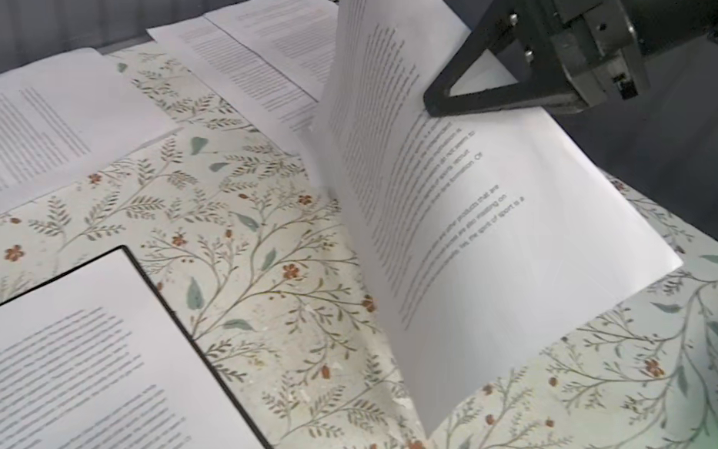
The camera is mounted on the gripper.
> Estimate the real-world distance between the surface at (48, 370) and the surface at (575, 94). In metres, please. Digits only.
0.368
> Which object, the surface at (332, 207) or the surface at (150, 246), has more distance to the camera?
surface at (332, 207)
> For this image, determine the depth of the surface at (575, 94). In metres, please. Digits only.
0.282
